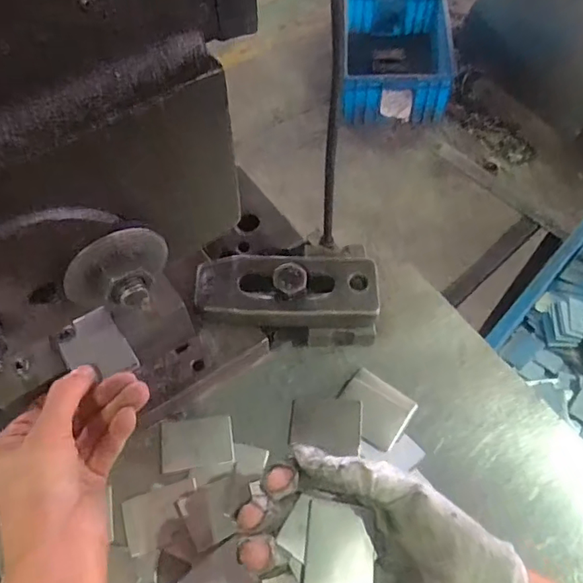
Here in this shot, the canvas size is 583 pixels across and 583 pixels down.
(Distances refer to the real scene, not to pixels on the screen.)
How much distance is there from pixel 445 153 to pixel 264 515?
729 millimetres

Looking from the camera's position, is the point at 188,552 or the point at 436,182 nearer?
the point at 188,552

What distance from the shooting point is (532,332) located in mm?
672

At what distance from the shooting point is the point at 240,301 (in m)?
0.376

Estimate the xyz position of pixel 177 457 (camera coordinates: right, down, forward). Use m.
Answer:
(-0.077, 0.112, 0.354)

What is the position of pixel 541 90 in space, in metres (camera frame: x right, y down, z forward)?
(0.744, -0.598, 1.569)

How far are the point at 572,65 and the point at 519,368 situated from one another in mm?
1166

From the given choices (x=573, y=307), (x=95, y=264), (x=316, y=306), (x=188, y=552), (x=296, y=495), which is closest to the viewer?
(x=95, y=264)

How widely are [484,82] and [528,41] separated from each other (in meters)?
0.162

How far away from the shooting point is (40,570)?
223 millimetres

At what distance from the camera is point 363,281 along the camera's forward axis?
0.383 metres

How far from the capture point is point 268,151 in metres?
1.572

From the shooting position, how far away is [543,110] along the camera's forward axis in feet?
5.170

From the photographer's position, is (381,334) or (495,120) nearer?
(381,334)

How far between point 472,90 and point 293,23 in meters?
0.629

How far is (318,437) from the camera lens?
362 mm

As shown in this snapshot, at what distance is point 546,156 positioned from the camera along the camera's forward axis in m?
1.602

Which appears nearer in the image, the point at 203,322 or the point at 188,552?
the point at 188,552

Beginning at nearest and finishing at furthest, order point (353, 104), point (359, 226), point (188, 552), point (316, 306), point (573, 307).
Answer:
point (188, 552) < point (316, 306) < point (573, 307) < point (359, 226) < point (353, 104)

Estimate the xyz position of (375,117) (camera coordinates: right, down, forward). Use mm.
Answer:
(249, -513, 1556)

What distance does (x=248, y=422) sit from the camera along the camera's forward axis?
0.371m

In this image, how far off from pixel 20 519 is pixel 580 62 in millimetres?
1634

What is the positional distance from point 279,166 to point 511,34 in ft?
2.707
